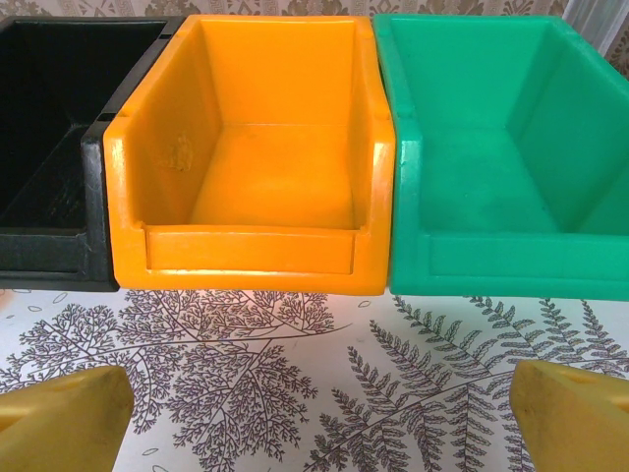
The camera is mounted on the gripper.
Please compute the straight-line distance between point [239, 96] and point [243, 408]. (Unit: millimeters) Leave out the unit.
212
Figure out whether point [41, 433] or point [243, 408] is nearer the camera.
point [41, 433]
How far from the camera would you say point [239, 96] is, in millimeters? Leave out the unit.
280
